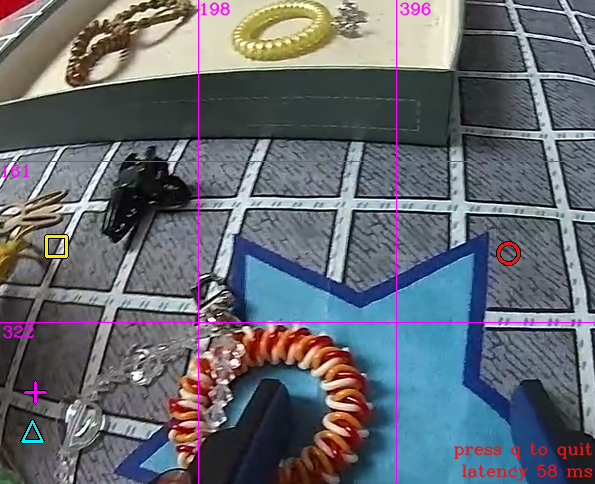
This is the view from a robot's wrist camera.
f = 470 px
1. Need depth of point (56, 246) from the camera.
7.2 inches
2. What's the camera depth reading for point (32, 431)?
5.3 inches
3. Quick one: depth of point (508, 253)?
5.6 inches
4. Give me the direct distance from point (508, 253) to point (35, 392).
6.8 inches
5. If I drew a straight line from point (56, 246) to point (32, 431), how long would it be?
3.1 inches
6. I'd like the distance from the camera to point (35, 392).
5.7 inches
